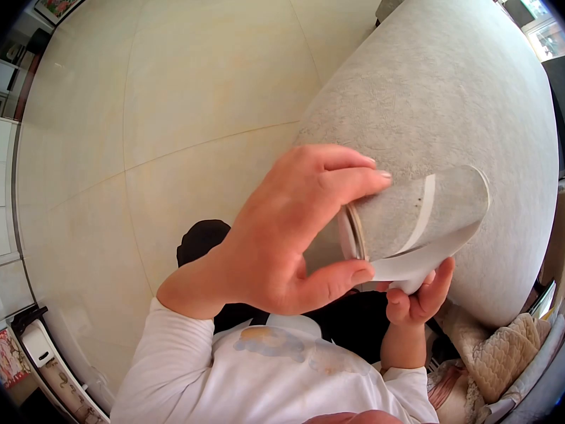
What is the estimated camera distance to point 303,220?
109 millimetres

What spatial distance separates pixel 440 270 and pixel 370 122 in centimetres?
22.3

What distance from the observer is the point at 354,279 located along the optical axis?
117 mm

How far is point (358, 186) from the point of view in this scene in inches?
4.28

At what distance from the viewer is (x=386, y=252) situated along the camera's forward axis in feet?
0.385

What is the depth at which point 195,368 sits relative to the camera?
0.176m

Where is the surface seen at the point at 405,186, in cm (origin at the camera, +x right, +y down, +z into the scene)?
(7.7, -1.6, 12.0)

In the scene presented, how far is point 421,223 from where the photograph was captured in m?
0.108

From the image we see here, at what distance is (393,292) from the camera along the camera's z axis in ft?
0.580

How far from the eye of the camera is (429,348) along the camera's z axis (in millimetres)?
594

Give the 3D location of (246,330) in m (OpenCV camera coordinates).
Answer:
(-0.055, 0.181, 0.292)

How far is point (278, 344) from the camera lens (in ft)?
0.859

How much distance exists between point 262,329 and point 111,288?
0.768m

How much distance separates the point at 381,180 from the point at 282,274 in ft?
0.254

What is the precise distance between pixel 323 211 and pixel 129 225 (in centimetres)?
85.0

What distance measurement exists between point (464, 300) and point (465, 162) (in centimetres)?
32.4

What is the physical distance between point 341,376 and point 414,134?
0.356m

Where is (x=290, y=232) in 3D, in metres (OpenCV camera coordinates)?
(0.004, 0.011, 0.112)
